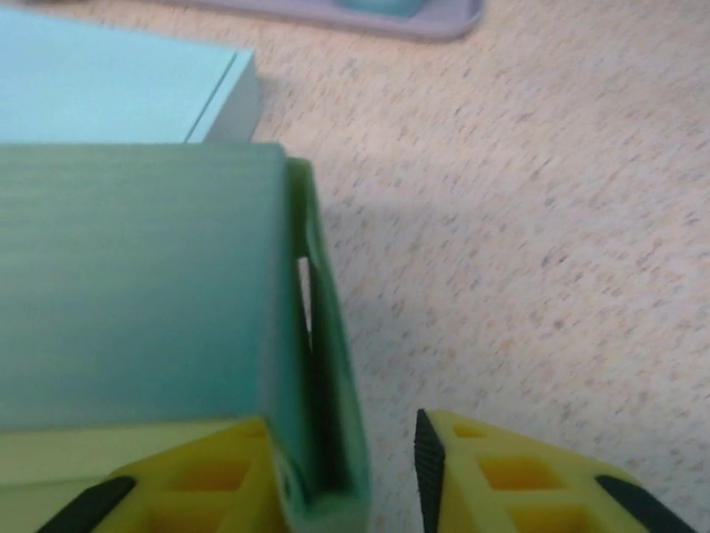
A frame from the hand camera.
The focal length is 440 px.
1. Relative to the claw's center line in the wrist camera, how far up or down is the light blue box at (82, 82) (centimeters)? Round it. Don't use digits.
up: six centimetres
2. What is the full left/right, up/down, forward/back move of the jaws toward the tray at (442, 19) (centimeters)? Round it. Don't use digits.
right: five centimetres / up: ten centimetres / forward: twenty-six centimetres
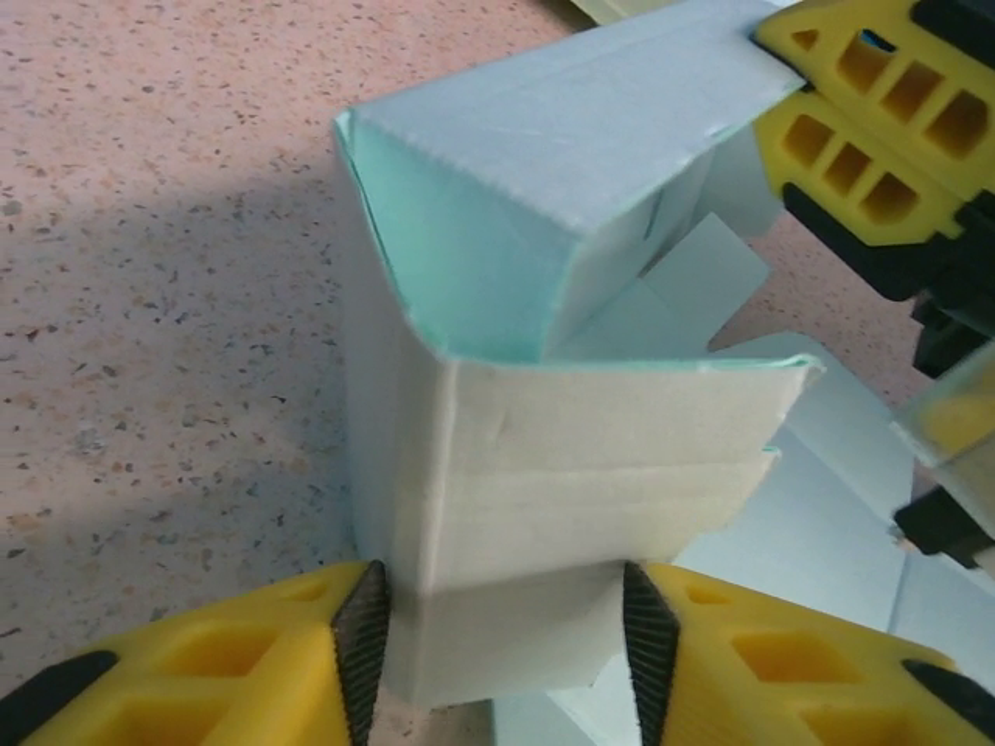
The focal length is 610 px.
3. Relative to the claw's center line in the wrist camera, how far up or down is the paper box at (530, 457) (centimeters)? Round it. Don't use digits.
up: three centimetres
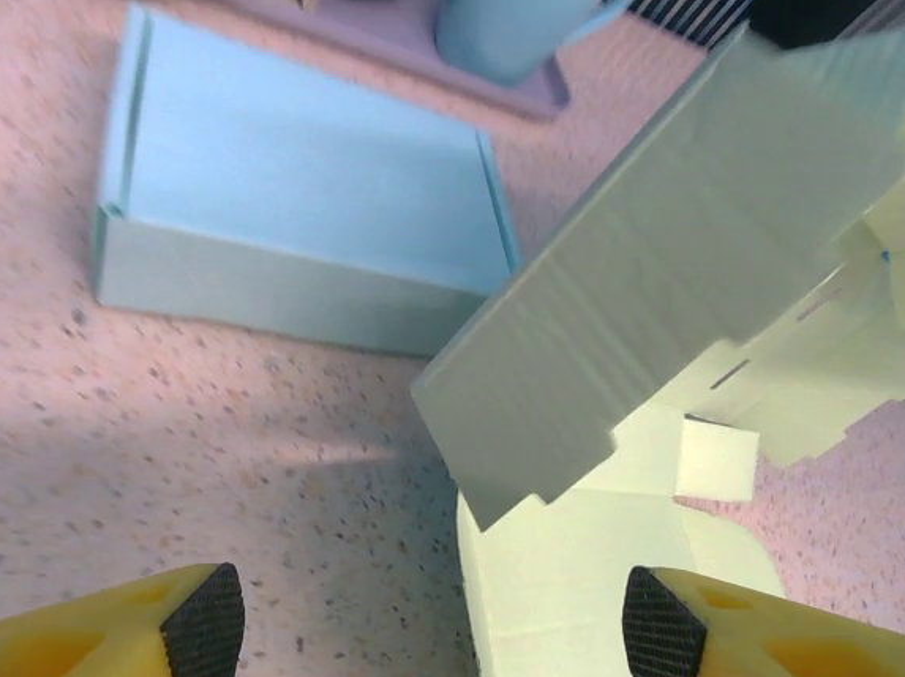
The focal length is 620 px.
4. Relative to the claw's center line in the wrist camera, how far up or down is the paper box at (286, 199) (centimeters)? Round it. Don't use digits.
up: three centimetres
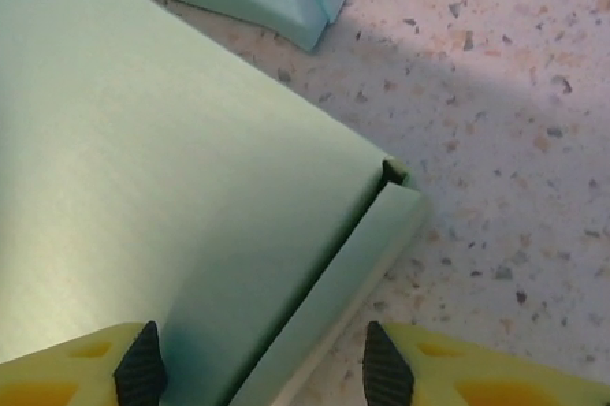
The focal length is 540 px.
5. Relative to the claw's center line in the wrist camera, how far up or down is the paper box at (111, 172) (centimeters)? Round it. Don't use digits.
up: two centimetres
